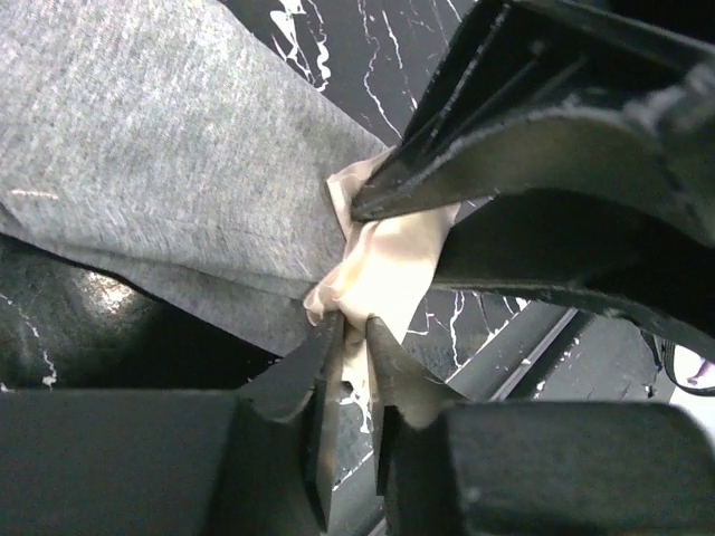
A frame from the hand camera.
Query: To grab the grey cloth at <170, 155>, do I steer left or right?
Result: Left, that's it.
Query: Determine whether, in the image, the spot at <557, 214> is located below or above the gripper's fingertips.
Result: The spot at <557, 214> appears above the gripper's fingertips in the image.
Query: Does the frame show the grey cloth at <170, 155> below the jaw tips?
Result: No.
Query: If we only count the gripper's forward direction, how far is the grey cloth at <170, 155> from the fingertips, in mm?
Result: That'd be 13 millimeters.
